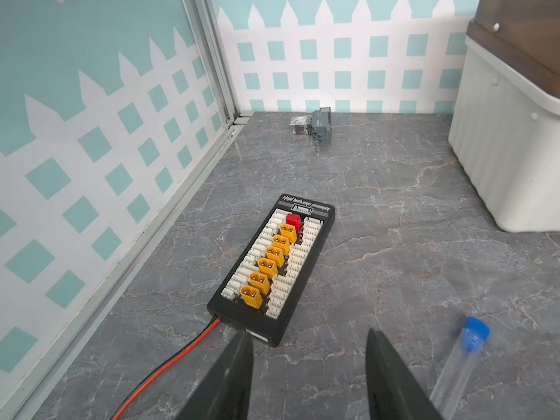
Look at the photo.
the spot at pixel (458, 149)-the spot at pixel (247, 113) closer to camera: The spot at pixel (458, 149)
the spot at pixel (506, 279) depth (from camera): 21.7 cm
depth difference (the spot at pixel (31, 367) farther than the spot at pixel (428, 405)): 22.6 cm
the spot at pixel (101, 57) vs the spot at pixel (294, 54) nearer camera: The spot at pixel (101, 57)
